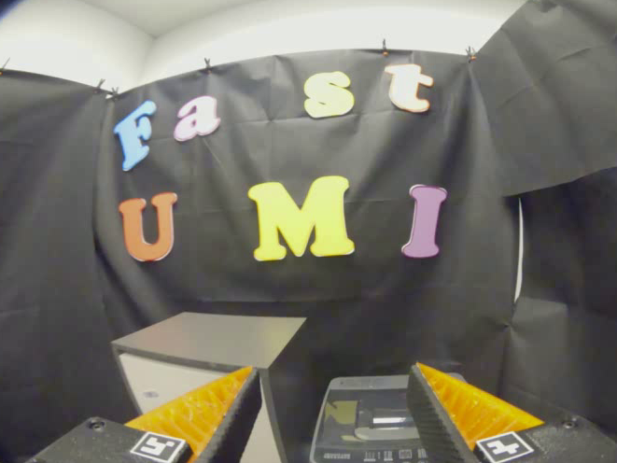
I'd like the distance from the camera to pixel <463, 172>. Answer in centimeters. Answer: 92.6 cm
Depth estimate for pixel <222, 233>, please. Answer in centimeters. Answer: 109.9 cm
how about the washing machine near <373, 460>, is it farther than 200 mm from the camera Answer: yes
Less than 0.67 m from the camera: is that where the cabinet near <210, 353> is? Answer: yes
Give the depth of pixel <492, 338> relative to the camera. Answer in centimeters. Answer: 87.5 cm
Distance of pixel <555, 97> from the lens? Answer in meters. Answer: 0.456 m
